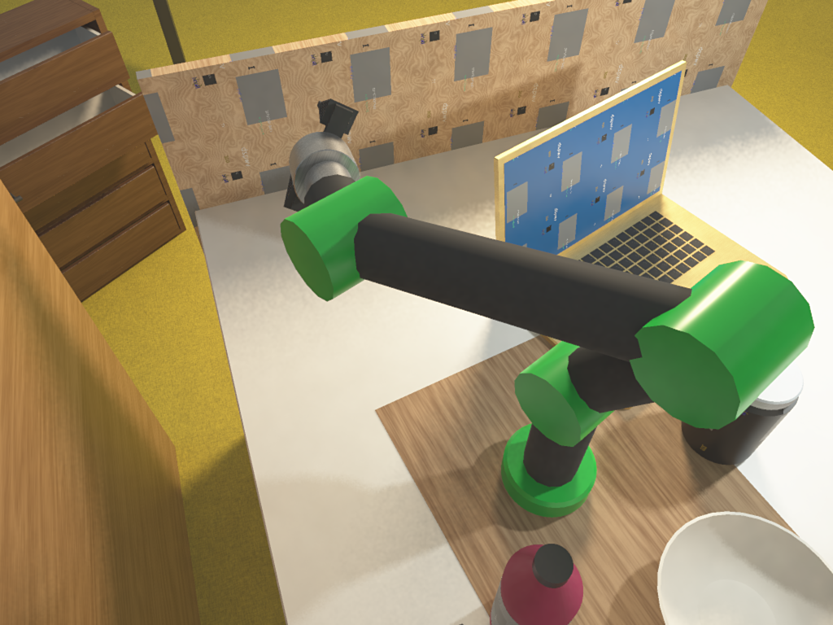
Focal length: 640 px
Operator: Length of the straight line joining the surface at (669, 223) and the bottle at (538, 587), in cm? Digits only.
Robot: 66.1
Operator: Is the bottle at (538, 587) nearer to the camera than the surface at (372, 80), or the other way round?
Robot: bottle at (538, 587)
Operator: how far the surface at (536, 620) from the surface at (536, 308)
Give it in cm. Digits only.
Robot: 25.9
